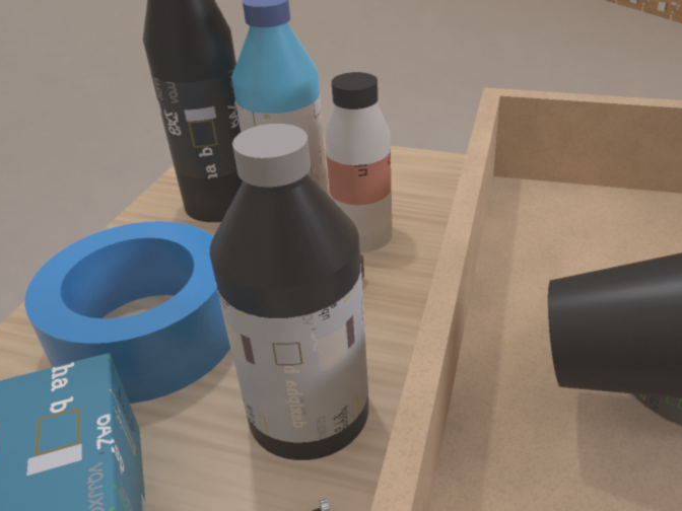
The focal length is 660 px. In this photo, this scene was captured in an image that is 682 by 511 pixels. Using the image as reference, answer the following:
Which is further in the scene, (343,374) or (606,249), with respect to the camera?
(606,249)

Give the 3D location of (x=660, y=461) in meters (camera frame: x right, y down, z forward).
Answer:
(0.159, 0.103, 0.320)

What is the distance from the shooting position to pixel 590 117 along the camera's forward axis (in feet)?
1.628

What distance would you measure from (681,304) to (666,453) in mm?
96

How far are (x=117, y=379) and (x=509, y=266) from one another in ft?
0.861

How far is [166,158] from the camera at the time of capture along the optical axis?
2474mm

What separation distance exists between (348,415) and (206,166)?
0.790 feet

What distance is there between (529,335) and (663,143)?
21.2 cm

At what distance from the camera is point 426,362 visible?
288 mm

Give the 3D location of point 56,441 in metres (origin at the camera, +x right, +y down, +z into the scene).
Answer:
(-0.120, 0.079, 0.288)

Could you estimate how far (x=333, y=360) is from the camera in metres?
0.305

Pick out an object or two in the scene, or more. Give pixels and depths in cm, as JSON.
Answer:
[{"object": "bottle", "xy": [360, 158], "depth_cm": 43.5}, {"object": "cup", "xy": [676, 326], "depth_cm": 27.1}]

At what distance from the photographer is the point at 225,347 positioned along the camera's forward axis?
15.92 inches

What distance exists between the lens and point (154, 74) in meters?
0.463

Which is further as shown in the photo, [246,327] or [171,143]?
[171,143]

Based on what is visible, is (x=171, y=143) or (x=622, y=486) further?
(x=171, y=143)

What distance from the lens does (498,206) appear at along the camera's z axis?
1.682 ft

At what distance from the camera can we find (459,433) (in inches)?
13.51
